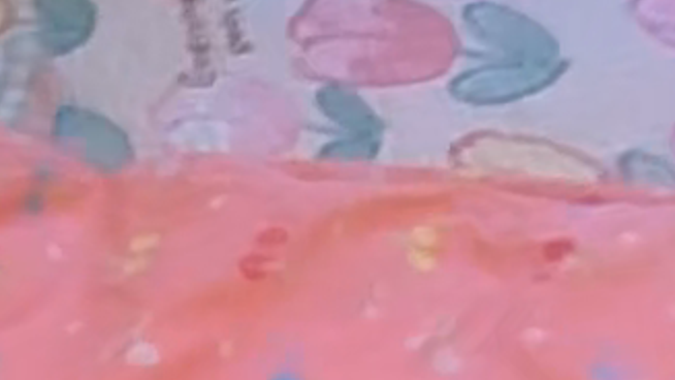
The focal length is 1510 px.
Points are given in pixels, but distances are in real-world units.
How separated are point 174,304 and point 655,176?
0.420m

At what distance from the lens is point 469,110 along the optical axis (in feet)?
4.102

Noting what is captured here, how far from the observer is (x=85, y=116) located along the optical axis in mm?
1231

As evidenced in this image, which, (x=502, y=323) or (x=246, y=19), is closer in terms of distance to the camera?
(x=502, y=323)

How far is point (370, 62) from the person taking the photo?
129.3 centimetres

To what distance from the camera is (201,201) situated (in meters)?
1.051

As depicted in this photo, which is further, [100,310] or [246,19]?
[246,19]

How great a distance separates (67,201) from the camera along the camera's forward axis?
104.5 cm

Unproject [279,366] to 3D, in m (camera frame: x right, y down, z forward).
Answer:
(-0.036, 0.109, 0.942)

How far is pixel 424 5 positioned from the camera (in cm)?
135.3

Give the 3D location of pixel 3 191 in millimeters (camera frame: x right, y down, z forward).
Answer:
(-229, 1, 1024)

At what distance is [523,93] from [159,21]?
326mm

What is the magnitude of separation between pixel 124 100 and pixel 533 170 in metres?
0.339

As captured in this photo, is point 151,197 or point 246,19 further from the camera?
point 246,19

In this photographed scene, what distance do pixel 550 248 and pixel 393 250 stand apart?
106 millimetres

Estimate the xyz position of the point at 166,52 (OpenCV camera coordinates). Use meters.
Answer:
(-0.148, -0.119, 1.301)

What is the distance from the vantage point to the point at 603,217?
1080 mm

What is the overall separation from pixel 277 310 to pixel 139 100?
0.343m

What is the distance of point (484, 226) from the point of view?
106.5cm

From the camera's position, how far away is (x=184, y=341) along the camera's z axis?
3.124ft

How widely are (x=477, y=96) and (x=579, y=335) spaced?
324 millimetres
